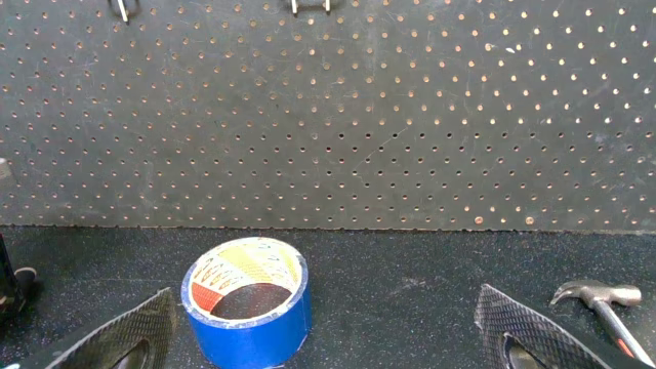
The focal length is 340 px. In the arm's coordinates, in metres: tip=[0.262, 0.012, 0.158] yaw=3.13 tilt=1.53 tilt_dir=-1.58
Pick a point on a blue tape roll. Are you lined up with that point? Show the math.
Blue tape roll: pixel (248, 301)
Going straight down, the gripper lands: below the image
Gap right in the image ≈ -0.074 m
Gap up in the image ≈ 0.127 m
Image right, in the arm's axes = (cos(yaw), sin(yaw)) = (cos(3.13), sin(3.13)) = (-1.000, 0.012)
Image up, in the arm's axes = (-sin(yaw), cos(yaw)) = (-0.012, -1.000)
Move = gap right * image right + gap up * image up = -0.074 * (-1.000, 0.012) + 0.127 * (-0.012, -1.000) = (0.072, -0.128) m
New position = tip + move = (0.262, 0.012) + (0.072, -0.128) = (0.334, -0.116) m
Distance to move = sqrt(0.072^2 + (-0.128)^2) = 0.147 m
Lined up (within 0.02 m)? 0.147 >= 0.02, so no
